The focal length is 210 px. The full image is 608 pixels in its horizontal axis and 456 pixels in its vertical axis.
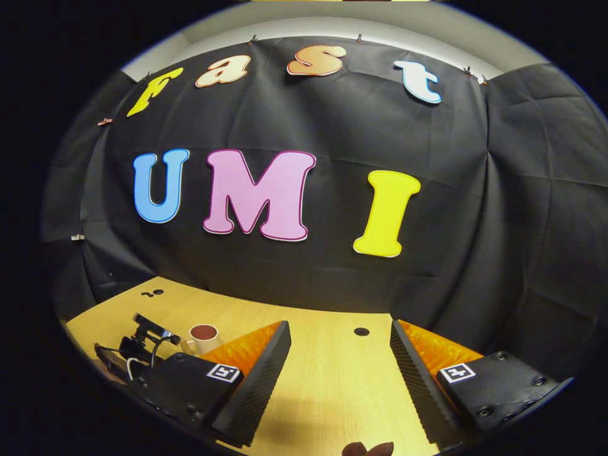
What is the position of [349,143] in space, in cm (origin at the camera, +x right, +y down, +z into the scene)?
(13.0, -29.2, 55.7)

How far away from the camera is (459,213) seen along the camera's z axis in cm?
56.0

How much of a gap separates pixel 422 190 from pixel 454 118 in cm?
38.8

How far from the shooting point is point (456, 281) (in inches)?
23.59

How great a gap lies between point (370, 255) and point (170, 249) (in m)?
0.78

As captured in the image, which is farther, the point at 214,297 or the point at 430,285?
the point at 214,297

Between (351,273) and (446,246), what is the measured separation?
36.2cm

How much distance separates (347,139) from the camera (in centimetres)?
55.5

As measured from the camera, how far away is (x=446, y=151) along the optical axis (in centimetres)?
52.8

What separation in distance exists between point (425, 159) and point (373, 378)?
0.73 meters

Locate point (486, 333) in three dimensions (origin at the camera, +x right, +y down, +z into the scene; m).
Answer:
(0.783, 0.537, 0.503)

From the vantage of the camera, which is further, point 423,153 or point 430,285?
point 430,285

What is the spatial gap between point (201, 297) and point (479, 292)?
112.2cm

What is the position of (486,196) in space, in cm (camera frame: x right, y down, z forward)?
(67.7, -14.7, 52.9)

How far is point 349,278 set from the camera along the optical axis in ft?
2.16

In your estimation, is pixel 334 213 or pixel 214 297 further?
pixel 214 297

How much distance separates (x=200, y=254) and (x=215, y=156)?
40.2cm

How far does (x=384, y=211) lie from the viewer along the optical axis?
1.924 feet

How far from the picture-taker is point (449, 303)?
59.8 cm

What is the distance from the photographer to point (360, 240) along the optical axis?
61.7 cm

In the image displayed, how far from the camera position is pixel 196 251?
69.7cm
